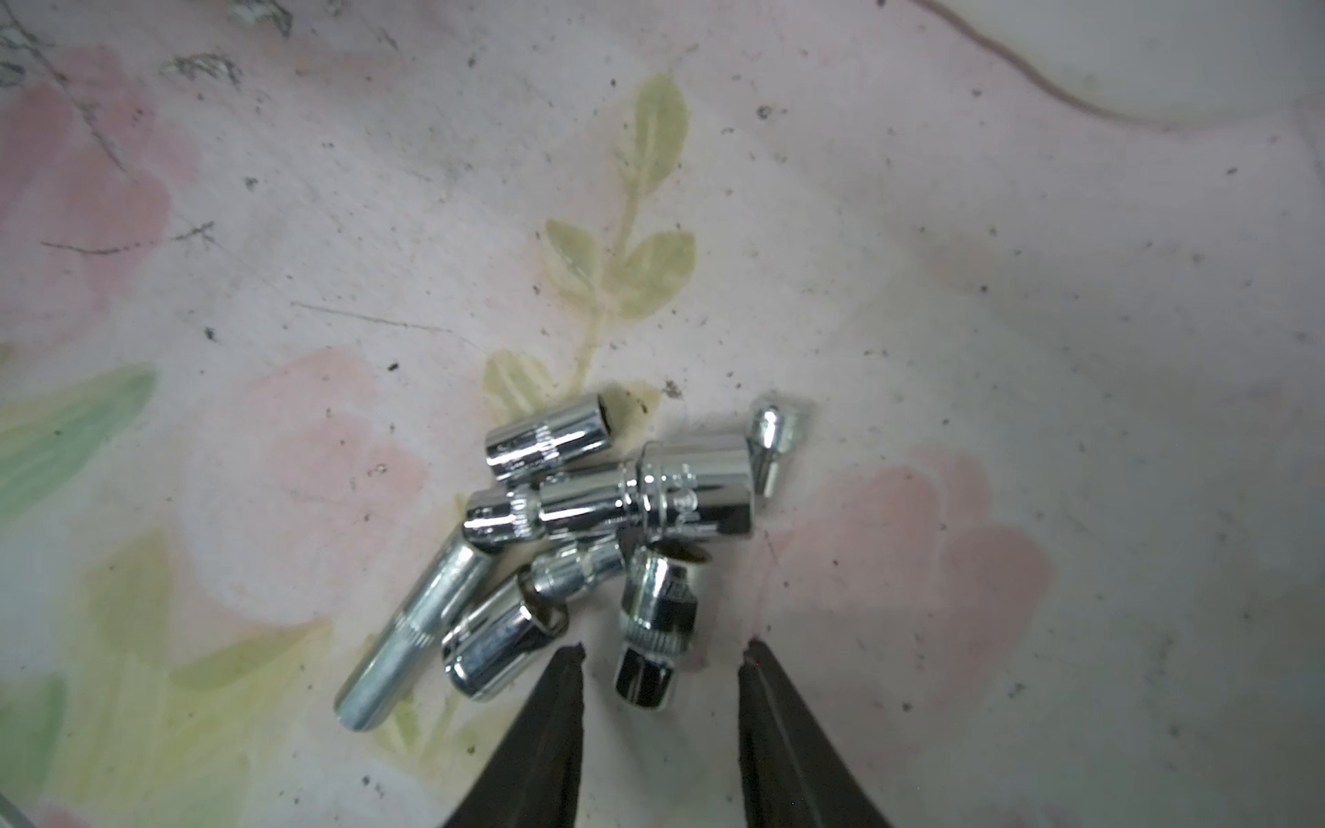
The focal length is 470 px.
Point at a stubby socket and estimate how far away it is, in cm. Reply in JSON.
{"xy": [568, 432], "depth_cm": 9.7}
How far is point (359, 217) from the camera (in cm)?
11.2
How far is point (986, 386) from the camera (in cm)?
10.2
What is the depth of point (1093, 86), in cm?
10.1
